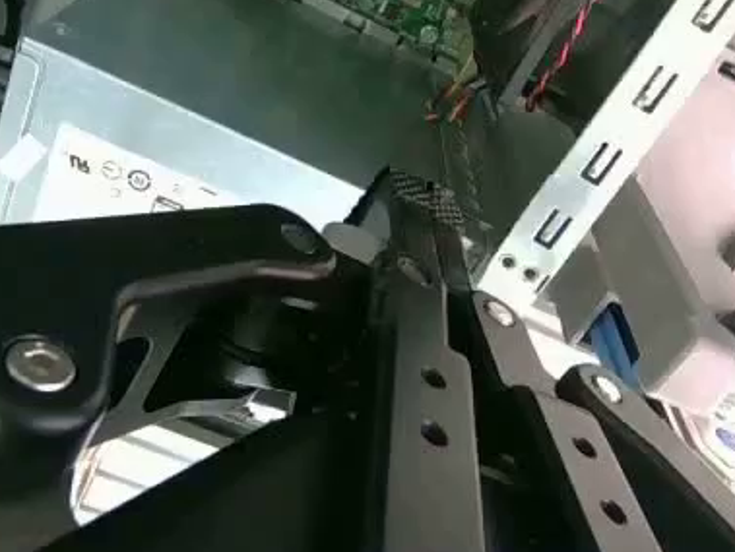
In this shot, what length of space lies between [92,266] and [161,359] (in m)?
0.02

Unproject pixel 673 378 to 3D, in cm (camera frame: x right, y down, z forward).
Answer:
(10.6, 3.5, 26.6)

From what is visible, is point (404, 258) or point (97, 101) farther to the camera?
point (97, 101)

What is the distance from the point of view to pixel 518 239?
0.688 feet

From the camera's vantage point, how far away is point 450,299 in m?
0.13

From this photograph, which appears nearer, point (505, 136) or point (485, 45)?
point (485, 45)

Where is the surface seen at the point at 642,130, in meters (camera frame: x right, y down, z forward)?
(0.068, -0.036, 0.189)

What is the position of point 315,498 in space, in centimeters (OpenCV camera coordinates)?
(-0.6, 2.4, 8.2)

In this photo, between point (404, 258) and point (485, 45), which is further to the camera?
point (485, 45)

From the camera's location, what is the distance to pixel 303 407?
0.380ft

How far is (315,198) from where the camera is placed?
21.9cm

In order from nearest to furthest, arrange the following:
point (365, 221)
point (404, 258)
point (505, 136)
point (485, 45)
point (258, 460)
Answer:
point (258, 460) → point (404, 258) → point (365, 221) → point (485, 45) → point (505, 136)

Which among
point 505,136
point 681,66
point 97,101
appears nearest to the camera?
point 681,66

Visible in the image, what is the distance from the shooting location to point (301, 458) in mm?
87

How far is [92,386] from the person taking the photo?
0.07m

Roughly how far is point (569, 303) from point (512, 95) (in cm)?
21.8

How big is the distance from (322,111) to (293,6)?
0.310ft

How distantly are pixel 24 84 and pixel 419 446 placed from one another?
0.17 m

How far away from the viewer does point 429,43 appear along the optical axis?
33.3 centimetres

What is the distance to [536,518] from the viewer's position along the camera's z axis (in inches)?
3.61

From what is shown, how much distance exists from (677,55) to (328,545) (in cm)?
14.9

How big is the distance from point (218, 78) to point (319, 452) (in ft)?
0.55

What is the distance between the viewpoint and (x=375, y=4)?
0.32 metres
